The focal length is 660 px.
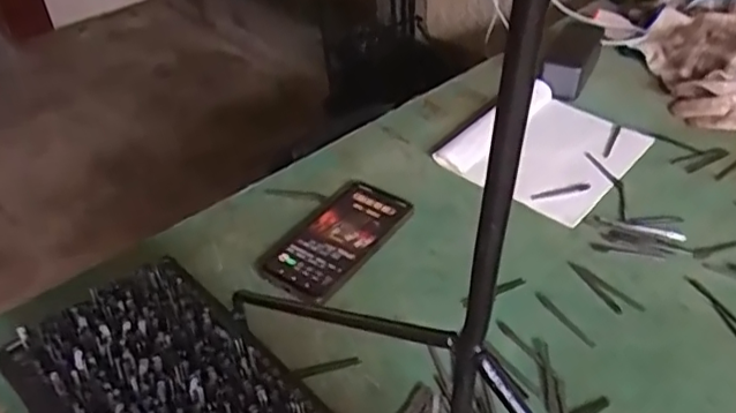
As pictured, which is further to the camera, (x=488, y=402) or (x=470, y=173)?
(x=470, y=173)

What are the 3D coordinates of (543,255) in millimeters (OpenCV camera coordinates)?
(167, 47, 630)

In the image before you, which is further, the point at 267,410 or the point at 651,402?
the point at 651,402

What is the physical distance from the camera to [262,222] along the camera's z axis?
0.668 metres

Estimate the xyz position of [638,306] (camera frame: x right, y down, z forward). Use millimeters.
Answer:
(242, 89, 595)

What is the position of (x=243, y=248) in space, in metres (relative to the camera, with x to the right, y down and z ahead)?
(-0.119, 0.041, 0.638)

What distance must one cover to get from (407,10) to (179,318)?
37.74 inches

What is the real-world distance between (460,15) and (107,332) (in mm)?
1128

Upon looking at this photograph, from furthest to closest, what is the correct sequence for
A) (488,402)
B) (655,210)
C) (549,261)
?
(655,210) → (549,261) → (488,402)

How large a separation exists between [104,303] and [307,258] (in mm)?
197

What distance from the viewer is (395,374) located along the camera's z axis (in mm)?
532

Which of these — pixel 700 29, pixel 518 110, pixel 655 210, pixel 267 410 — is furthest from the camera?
pixel 700 29

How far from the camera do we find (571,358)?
54.4 centimetres

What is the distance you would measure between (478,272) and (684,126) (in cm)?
66.0

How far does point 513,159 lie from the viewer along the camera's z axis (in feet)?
0.699

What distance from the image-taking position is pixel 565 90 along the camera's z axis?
0.827 m

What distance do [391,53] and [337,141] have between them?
0.671 metres

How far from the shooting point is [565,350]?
0.553m

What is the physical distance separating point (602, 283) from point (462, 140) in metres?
0.230

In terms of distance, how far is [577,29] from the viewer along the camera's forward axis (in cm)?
90.4

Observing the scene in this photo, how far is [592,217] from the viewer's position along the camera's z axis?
2.230ft

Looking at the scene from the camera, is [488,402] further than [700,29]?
No

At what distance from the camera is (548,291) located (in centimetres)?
59.9
